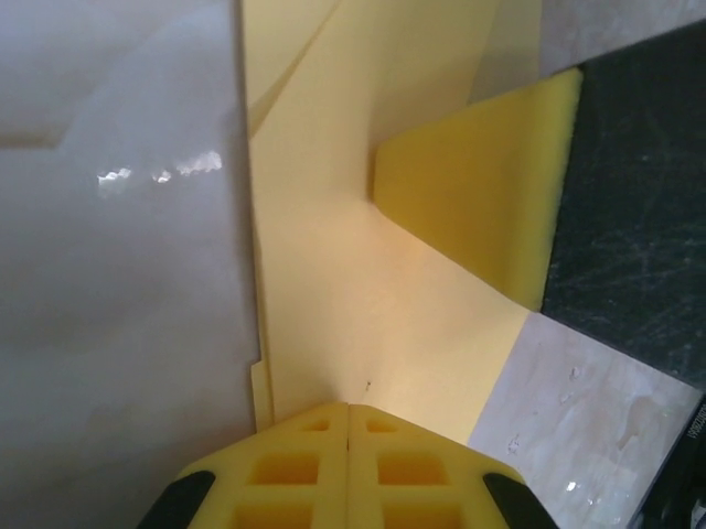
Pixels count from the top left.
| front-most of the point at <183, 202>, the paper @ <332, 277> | the point at <183, 202> |
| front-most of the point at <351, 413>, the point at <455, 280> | the point at <351, 413> |
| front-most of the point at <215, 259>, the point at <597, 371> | the point at <215, 259> |
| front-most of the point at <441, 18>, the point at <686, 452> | the point at <441, 18> |
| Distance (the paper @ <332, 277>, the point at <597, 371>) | 0.161 meters |
